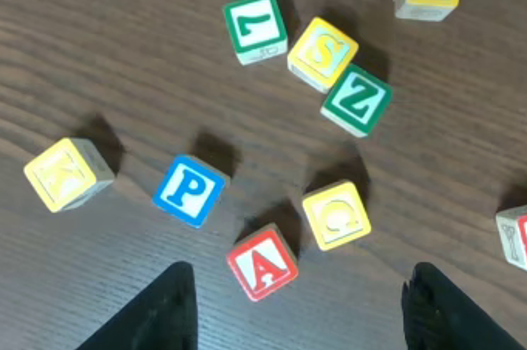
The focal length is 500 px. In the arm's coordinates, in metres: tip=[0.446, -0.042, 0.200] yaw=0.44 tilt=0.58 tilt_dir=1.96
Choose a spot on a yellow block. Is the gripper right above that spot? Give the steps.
Yellow block: at (333, 205)
Going straight down, the gripper lands at: (283, 212)
Offset right in the picture ≈ 0.026 m
Offset up in the picture ≈ 0.006 m
Picture right, in the arm's axes = (cos(yaw), sin(yaw)) = (cos(0.44), sin(0.44)) = (0.905, 0.426)
Picture up, in the arm's axes = (-sin(yaw), cos(yaw)) = (-0.426, 0.905)
Move = offset right × picture right + offset up × picture up = 0.026 × (0.905, 0.426) + 0.006 × (-0.426, 0.905) = (0.021, 0.017) m
Goal = tip + move = (0.446, -0.042) + (0.021, 0.017) = (0.467, -0.025) m
Distance to move = √(0.021² + 0.017²) = 0.027 m
Lined up (within 0.02 m)? 0.027 ≥ 0.02, so no
